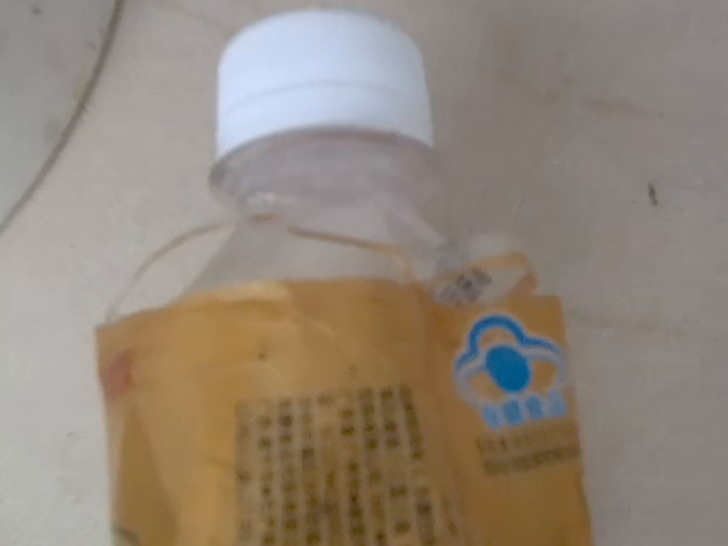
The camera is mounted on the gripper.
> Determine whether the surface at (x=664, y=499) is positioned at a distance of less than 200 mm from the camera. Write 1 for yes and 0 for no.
1
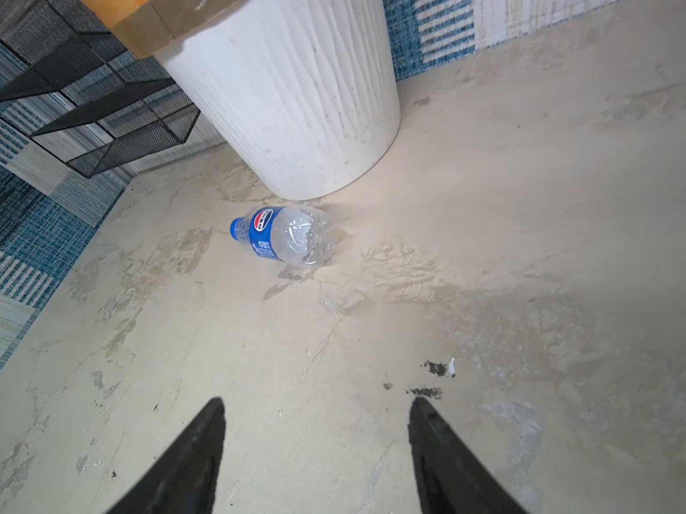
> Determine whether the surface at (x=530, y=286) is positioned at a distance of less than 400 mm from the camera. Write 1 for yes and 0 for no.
1
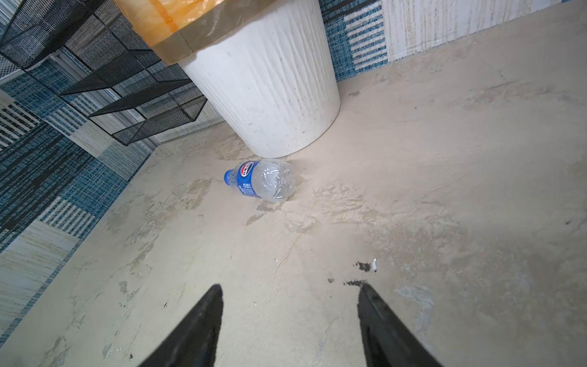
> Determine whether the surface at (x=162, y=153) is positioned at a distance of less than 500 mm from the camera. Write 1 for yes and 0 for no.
0
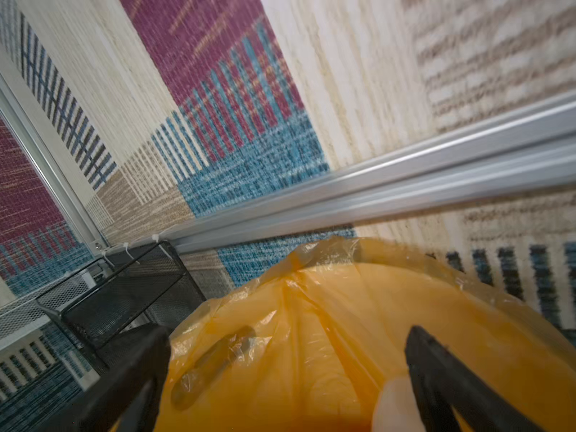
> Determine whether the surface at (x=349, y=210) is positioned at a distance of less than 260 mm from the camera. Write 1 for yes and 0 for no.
1
